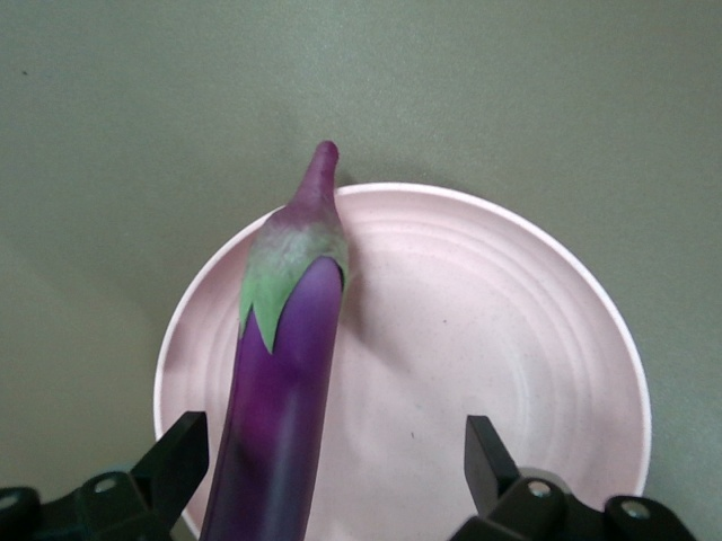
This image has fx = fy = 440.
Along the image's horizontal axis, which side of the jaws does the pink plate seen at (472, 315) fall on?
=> right
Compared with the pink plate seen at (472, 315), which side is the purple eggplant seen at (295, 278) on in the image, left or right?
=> left
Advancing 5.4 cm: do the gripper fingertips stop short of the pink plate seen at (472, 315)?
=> no
